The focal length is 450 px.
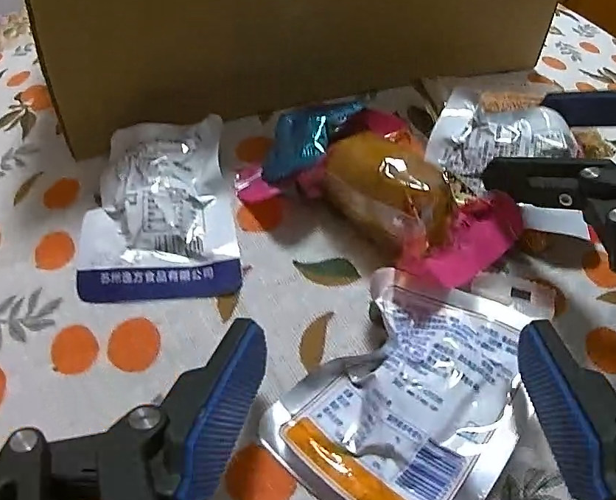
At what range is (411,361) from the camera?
12.5 cm

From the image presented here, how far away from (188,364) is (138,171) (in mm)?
82

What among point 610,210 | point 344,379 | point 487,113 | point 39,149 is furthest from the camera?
point 39,149

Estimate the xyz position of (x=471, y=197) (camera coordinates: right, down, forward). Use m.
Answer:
(0.063, -0.020, 0.165)

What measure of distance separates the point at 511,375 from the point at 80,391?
0.139 meters

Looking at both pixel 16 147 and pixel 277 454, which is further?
pixel 16 147

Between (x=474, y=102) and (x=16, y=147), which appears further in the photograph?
(x=16, y=147)

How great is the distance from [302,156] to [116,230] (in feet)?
0.264

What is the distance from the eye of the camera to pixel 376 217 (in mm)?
158

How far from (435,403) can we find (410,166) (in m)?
0.083

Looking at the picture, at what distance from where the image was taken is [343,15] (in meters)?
0.199

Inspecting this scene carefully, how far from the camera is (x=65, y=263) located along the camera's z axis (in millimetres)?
170

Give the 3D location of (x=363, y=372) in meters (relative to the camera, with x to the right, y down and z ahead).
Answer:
(0.016, 0.038, 0.135)

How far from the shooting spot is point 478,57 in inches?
9.89

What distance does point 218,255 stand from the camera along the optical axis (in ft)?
0.552

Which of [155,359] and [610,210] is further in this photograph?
[155,359]

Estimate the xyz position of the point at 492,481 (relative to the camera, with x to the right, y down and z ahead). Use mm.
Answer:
(50, 69, 111)

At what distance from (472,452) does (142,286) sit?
12.4 cm

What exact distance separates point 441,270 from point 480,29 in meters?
0.173

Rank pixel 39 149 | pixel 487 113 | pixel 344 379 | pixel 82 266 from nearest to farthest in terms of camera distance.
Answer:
pixel 344 379
pixel 82 266
pixel 487 113
pixel 39 149

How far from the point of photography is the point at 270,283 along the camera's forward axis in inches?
6.53

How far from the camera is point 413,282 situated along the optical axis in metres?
0.140

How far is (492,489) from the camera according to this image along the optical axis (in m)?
0.116
